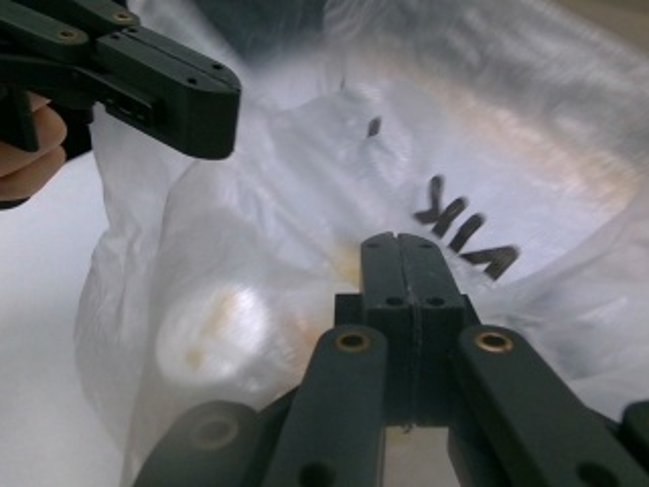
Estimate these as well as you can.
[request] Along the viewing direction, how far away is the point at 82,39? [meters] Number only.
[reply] 0.127
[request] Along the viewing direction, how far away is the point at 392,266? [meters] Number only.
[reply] 0.095
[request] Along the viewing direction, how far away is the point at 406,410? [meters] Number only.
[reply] 0.078
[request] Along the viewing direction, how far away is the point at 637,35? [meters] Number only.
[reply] 1.149
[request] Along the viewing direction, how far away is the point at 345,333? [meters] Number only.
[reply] 0.072
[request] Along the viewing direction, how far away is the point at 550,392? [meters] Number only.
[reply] 0.056
